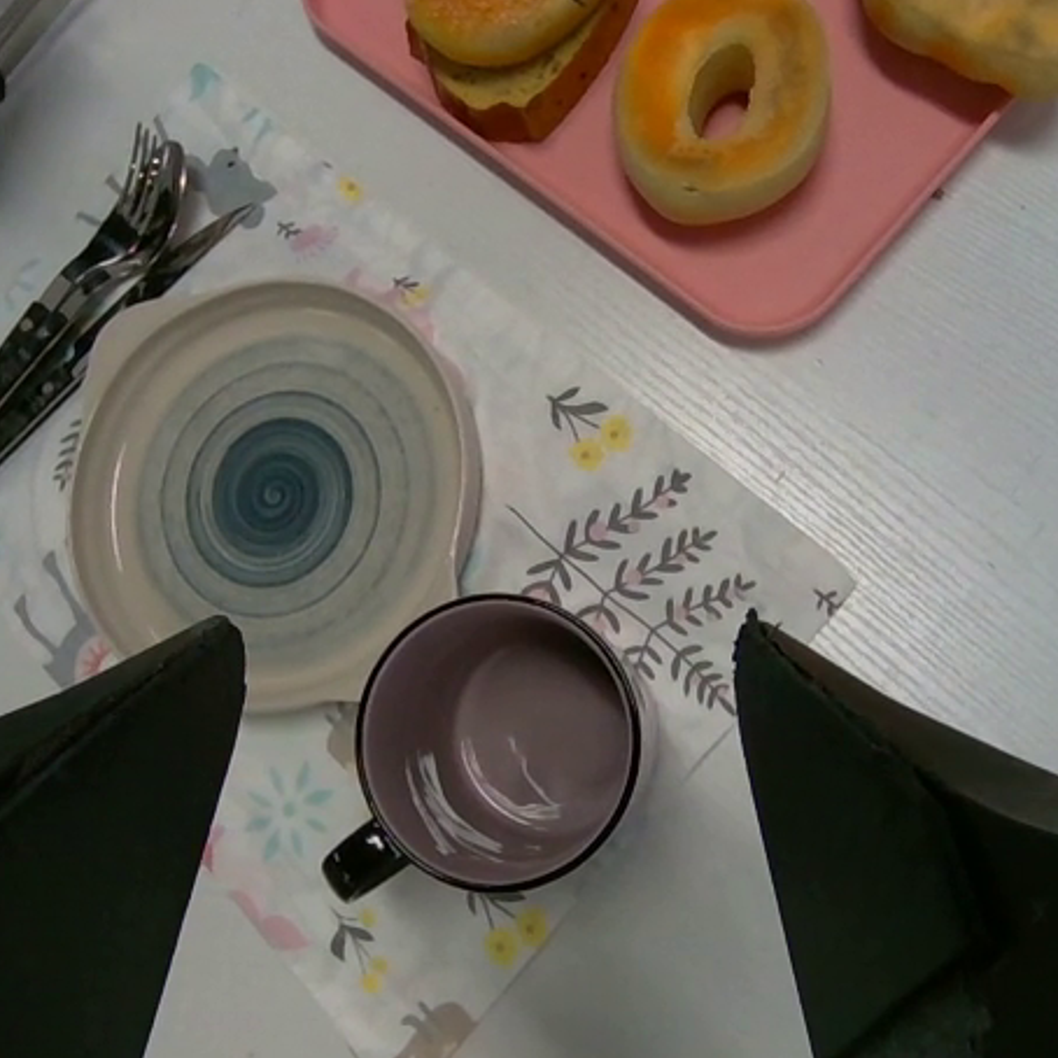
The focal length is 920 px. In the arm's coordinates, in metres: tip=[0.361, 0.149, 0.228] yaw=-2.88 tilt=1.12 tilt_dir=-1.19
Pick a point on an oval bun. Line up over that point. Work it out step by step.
Oval bun: pixel (982, 15)
Going straight down, the gripper lands at: (606, 689)
Offset right in the picture: about 0.133 m
Offset up in the picture: about 0.239 m
Picture right, in the arm's axes = (cos(yaw), sin(yaw)) = (cos(-2.88), sin(-2.88)) = (-0.966, -0.259)
Picture up, in the arm's axes = (-sin(yaw), cos(yaw)) = (0.259, -0.966)
Move = offset right * picture right + offset up * picture up = 0.133 * (-0.966, -0.259) + 0.239 * (0.259, -0.966) = (-0.067, -0.265) m
Target = tip + move = (0.361, 0.149) + (-0.067, -0.265) = (0.294, -0.116) m
Length of the move = sqrt((-0.067)^2 + (-0.265)^2) = 0.273 m
Lined up already (within 0.02 m)? 0.273 >= 0.02, so no
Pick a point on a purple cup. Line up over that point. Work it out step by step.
Purple cup: pixel (383, 690)
Going straight down, the gripper lands at: (606, 689)
Offset right in the picture: about -0.073 m
Offset up in the picture: about 0.000 m
Picture right, in the arm's axes = (cos(yaw), sin(yaw)) = (cos(-2.88), sin(-2.88)) = (-0.966, -0.259)
Picture up, in the arm's axes = (-sin(yaw), cos(yaw)) = (0.259, -0.966)
Move = offset right * picture right + offset up * picture up = -0.073 * (-0.966, -0.259) + 0.000 * (0.259, -0.966) = (0.071, 0.019) m
Target = tip + move = (0.361, 0.149) + (0.071, 0.019) = (0.432, 0.168) m
Length of the move = sqrt(0.071^2 + 0.019^2) = 0.073 m
Lined up already (within 0.02 m)? 0.073 >= 0.02, so no
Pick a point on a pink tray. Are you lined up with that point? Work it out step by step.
Pink tray: pixel (807, 271)
Going straight down, the gripper lands at: (606, 689)
Offset right in the picture: about 0.071 m
Offset up in the picture: about 0.168 m
Picture right, in the arm's axes = (cos(yaw), sin(yaw)) = (cos(-2.88), sin(-2.88)) = (-0.966, -0.259)
Picture up, in the arm's axes = (-sin(yaw), cos(yaw)) = (0.259, -0.966)
Move = offset right * picture right + offset up * picture up = 0.071 * (-0.966, -0.259) + 0.168 * (0.259, -0.966) = (-0.025, -0.181) m
Target = tip + move = (0.361, 0.149) + (-0.025, -0.181) = (0.336, -0.032) m
Length of the move = sqrt((-0.025)^2 + (-0.181)^2) = 0.183 m
Lined up (within 0.02 m)? 0.183 >= 0.02, so no
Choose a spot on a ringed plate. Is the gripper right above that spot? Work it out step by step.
Ringed plate: pixel (131, 434)
Going straight down, the gripper lands at: (606, 689)
Offset right in the picture: about -0.227 m
Offset up in the picture: about 0.119 m
Picture right, in the arm's axes = (cos(yaw), sin(yaw)) = (cos(-2.88), sin(-2.88)) = (-0.966, -0.259)
Picture up, in the arm's axes = (-sin(yaw), cos(yaw)) = (0.259, -0.966)
Move = offset right * picture right + offset up * picture up = -0.227 * (-0.966, -0.259) + 0.119 * (0.259, -0.966) = (0.250, -0.056) m
Target = tip + move = (0.361, 0.149) + (0.250, -0.056) = (0.611, 0.093) m
Length of the move = sqrt(0.250^2 + (-0.056)^2) = 0.256 m
Lined up (within 0.02 m)? 0.256 >= 0.02, so no
